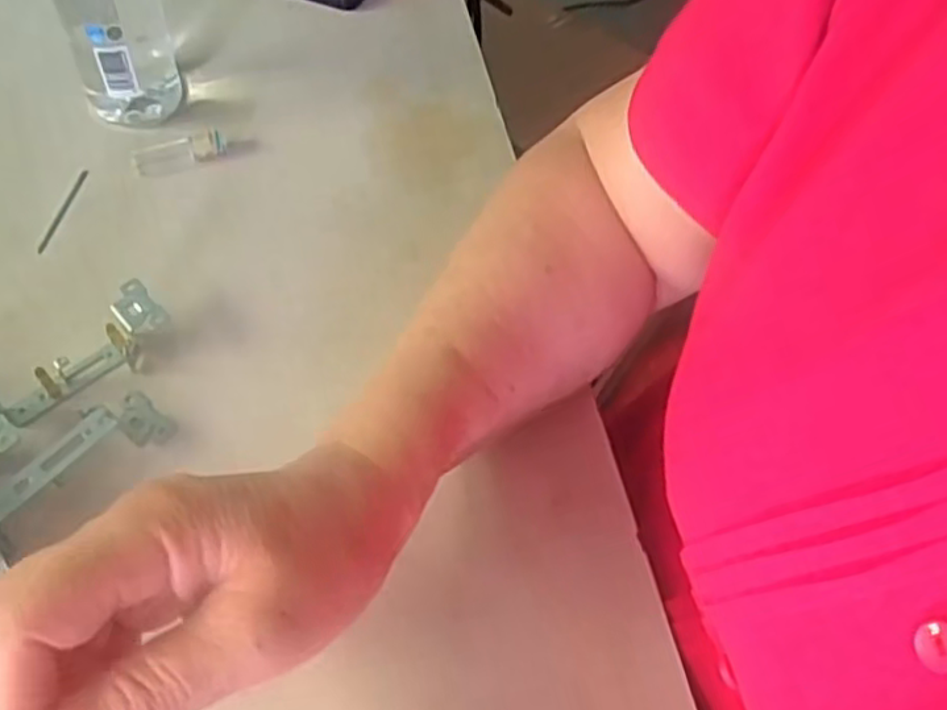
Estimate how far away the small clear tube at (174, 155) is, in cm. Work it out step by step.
Opposite edges: (133, 167), (227, 139)
Real size ≈ 5.7 cm
Apparent size = √((227 − 133)² + (167 − 139)²) = 98 px
Focal length ≈ 800 px
Distance from the camera = focal length × real size / apparent size = 800 × 5.7 / 98 = 46.5 cm
